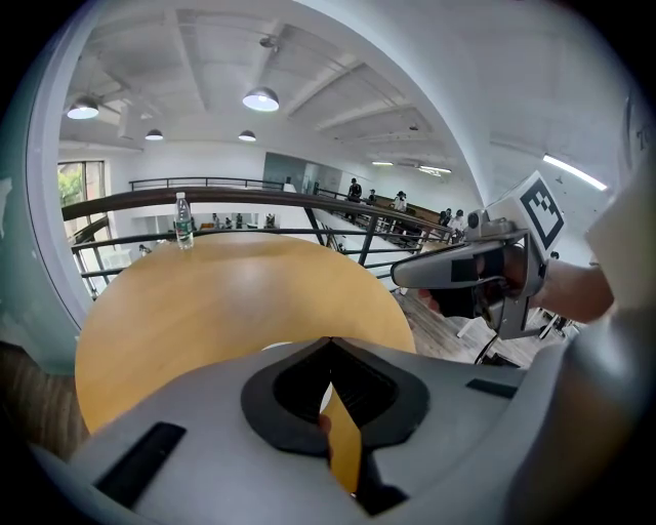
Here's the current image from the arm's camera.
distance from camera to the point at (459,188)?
13.9 ft
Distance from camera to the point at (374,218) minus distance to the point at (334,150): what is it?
-16.3 ft
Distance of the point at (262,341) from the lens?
0.9 ft
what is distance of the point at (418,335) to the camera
4.3 ft
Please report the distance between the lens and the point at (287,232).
3.0 ft
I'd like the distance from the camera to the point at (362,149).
20.5 ft
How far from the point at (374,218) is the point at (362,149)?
23.3 ft
